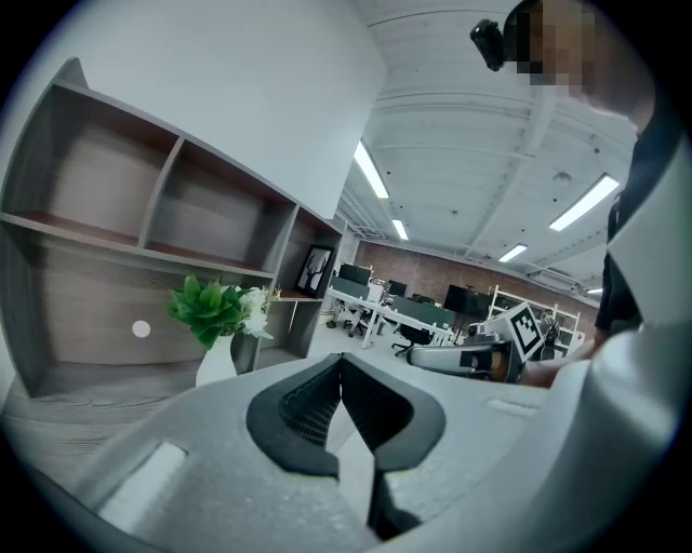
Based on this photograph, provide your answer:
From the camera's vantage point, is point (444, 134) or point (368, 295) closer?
point (444, 134)

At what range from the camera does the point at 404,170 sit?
2216 mm

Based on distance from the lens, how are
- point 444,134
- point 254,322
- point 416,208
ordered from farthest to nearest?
point 416,208 → point 444,134 → point 254,322

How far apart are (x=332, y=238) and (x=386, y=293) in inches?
92.48

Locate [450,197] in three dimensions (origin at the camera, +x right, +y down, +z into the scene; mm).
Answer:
(1862, -1347, 2424)

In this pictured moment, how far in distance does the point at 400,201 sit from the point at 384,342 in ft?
9.63

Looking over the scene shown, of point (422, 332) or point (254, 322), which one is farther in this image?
point (422, 332)

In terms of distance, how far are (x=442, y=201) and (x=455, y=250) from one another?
7.804 feet

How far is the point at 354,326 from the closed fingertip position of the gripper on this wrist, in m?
3.06

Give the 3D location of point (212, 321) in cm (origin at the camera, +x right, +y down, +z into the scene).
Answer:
(-22.2, 8.1, 22.6)

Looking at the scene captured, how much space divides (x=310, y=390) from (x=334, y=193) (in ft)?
2.66

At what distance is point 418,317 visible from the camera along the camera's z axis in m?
2.37

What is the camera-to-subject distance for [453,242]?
4087 mm

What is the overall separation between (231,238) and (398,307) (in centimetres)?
247.8

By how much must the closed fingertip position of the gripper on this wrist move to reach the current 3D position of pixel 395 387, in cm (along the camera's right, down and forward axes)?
(1.5, -0.2, -4.7)

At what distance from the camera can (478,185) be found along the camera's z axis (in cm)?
185.3

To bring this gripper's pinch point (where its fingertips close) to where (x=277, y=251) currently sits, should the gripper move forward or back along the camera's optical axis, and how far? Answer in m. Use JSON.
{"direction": "forward", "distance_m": 0.319}

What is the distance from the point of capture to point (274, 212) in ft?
1.53

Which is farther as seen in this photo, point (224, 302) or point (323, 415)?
point (224, 302)

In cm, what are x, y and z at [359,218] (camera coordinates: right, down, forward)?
(43.9, -158.5, 455.4)

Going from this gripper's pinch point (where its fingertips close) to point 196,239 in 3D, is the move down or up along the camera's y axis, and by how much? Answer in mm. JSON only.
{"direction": "up", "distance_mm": 142}

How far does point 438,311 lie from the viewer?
89.51 inches

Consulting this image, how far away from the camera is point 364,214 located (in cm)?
421.2

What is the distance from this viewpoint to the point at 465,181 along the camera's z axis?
6.319ft

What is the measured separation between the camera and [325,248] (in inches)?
25.21

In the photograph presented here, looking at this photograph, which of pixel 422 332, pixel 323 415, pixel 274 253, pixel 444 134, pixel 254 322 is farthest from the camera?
pixel 422 332

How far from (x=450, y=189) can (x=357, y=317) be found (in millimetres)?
2786
